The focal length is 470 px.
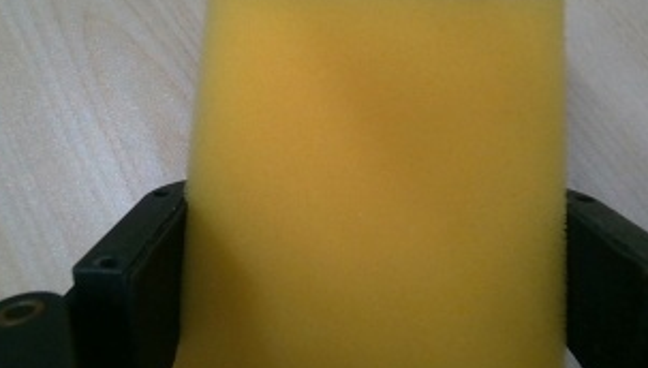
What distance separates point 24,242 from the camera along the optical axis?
0.122 meters

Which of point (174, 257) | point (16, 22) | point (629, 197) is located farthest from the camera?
point (16, 22)

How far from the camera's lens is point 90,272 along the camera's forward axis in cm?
6.4

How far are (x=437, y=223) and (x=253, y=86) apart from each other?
0.040m

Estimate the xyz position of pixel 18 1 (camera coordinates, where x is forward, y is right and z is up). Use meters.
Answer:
(0.133, -0.090, 0.054)

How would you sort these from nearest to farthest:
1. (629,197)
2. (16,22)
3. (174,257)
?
(174,257) < (629,197) < (16,22)

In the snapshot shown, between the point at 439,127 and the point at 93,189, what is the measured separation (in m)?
0.092

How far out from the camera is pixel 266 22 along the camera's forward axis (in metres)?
0.084

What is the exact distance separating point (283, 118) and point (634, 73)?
0.092m

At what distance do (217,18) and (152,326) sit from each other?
55 mm

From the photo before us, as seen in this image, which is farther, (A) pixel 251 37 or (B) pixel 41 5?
(B) pixel 41 5

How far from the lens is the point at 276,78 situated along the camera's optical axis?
83 millimetres

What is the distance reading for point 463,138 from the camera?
0.081 meters

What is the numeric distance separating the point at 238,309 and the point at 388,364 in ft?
0.089

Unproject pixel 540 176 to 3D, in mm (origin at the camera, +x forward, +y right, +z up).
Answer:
(81, 37, 1)

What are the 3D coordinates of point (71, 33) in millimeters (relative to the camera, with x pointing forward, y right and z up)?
(130, -72, 43)

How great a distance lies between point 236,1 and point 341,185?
0.129ft

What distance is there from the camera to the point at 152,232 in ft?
0.245

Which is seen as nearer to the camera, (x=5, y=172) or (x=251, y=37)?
(x=251, y=37)

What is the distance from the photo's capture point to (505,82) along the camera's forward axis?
0.081 m

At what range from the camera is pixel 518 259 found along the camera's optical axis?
8.0 cm

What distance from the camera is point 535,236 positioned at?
80 millimetres

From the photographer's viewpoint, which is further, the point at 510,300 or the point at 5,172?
the point at 5,172
